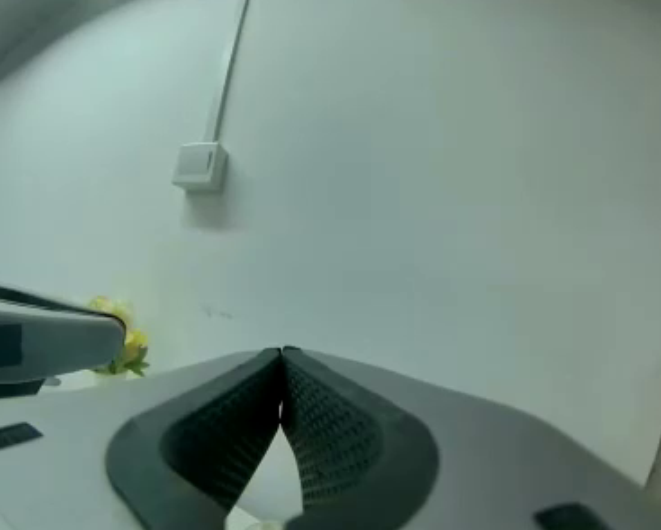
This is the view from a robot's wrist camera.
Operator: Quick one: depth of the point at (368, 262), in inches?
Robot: The camera is 17 inches from the point at (368, 262).
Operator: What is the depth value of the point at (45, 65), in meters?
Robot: That's 0.65 meters.
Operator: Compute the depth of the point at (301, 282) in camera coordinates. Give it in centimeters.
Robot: The camera is 44 centimeters from the point at (301, 282).
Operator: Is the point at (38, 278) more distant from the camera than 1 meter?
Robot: no
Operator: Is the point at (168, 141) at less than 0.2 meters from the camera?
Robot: no
